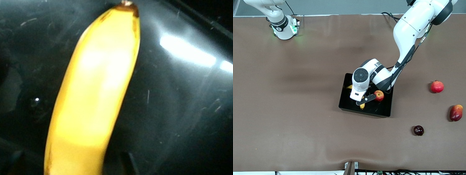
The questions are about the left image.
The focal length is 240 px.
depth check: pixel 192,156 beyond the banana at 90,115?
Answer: Yes.
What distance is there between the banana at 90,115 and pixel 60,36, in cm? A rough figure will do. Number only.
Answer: 6
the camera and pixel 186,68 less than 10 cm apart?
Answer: No.
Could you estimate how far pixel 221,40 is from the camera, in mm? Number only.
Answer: 163
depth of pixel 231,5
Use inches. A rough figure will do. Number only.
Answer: 6
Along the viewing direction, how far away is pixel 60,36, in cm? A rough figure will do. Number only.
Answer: 16
